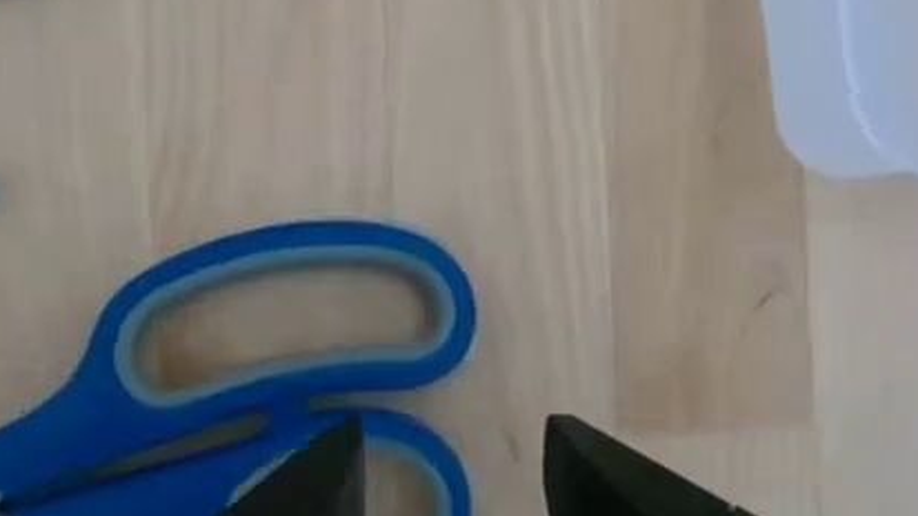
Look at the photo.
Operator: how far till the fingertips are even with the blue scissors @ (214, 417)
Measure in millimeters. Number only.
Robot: 21
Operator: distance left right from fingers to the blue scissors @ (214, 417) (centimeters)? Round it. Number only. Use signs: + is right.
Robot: -4
